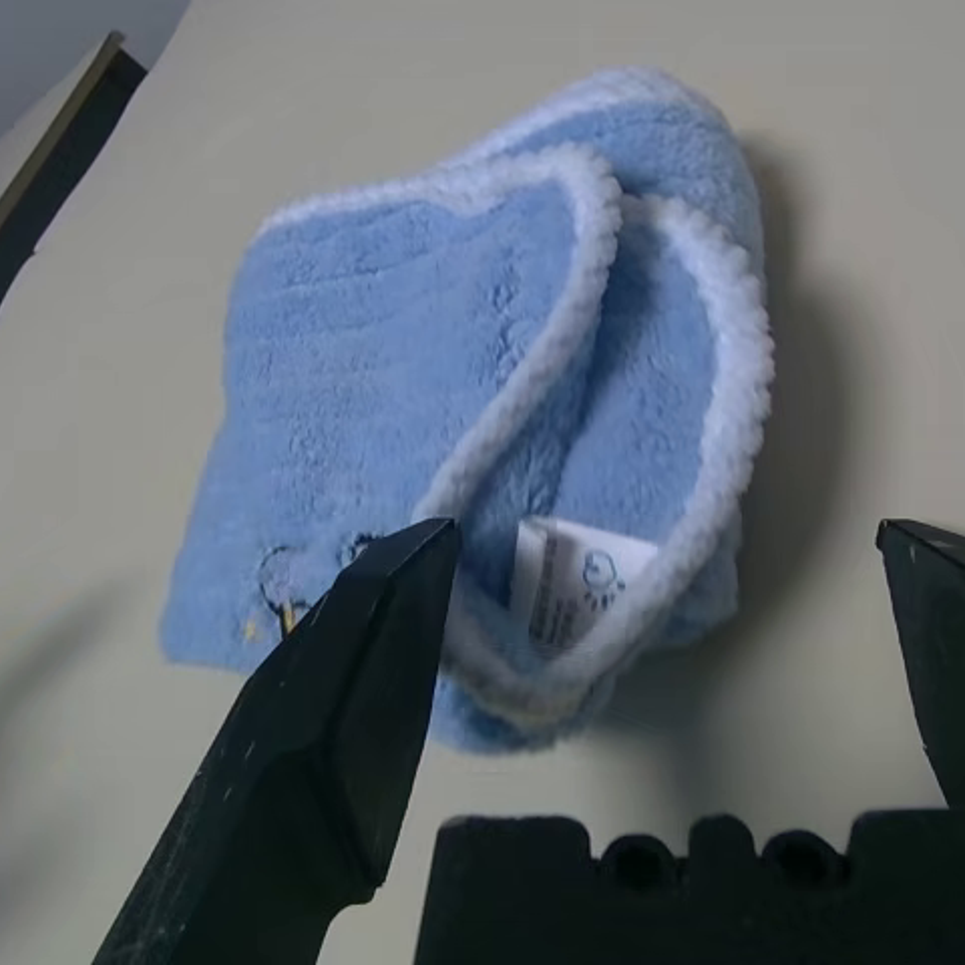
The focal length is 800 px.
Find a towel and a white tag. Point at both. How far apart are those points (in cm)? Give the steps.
Towel: at (515, 342), depth ≈ 14.6 cm
White tag: at (573, 571), depth ≈ 13.3 cm
Gap across the image ≈ 4.2 cm
Depth gap = 14.6 - 13.3 = 1.3 cm
Straight-line distance = sqrt(gap across the image^2 + depth gap^2) = sqrt(4.2^2 + 1.3^2) = 4.4 cm
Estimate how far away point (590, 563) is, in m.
0.132
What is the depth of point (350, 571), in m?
0.103
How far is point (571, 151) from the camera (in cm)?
15.6
